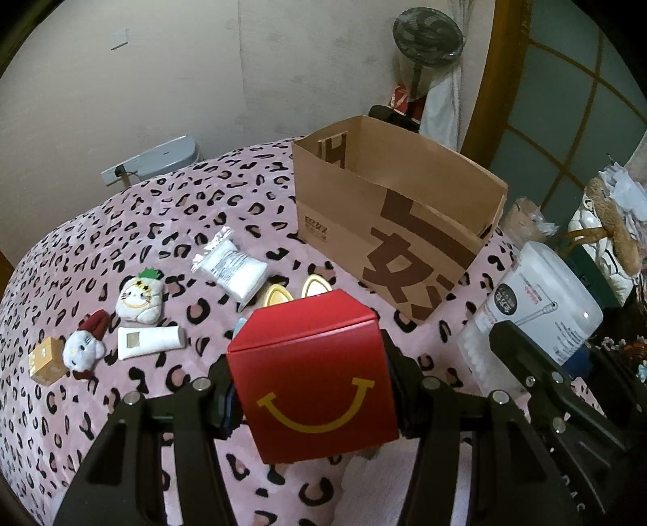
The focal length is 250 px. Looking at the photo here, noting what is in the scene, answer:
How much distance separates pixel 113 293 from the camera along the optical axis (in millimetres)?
301

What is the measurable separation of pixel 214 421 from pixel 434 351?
0.287 metres

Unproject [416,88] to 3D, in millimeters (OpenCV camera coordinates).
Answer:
(531, -980, 995)

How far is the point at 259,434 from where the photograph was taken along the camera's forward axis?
0.230ft

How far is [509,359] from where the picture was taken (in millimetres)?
89

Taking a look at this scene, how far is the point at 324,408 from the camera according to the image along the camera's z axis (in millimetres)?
70

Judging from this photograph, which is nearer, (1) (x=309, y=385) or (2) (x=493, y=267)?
(1) (x=309, y=385)

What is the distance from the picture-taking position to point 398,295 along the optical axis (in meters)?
0.296

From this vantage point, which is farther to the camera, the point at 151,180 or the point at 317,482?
the point at 151,180

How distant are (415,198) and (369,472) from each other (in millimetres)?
367

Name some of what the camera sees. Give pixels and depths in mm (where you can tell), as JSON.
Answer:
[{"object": "open brown cardboard box", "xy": [387, 226], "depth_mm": 238}, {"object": "round white plush", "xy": [139, 297], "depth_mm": 274}, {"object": "small tan box", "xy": [46, 359]}, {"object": "white tube", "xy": [151, 342], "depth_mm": 255}, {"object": "white sachet", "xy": [230, 268], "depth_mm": 304}, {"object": "red bow", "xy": [83, 374]}]

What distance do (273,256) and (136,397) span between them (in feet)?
1.000

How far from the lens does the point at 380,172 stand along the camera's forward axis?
36.2 centimetres

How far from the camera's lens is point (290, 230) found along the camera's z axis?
392 millimetres

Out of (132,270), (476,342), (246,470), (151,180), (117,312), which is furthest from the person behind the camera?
(151,180)

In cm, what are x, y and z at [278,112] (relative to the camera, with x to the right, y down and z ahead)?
(-19.6, -80.9, 107.6)

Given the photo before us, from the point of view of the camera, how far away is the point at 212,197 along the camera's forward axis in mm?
458

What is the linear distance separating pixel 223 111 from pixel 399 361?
1269 mm
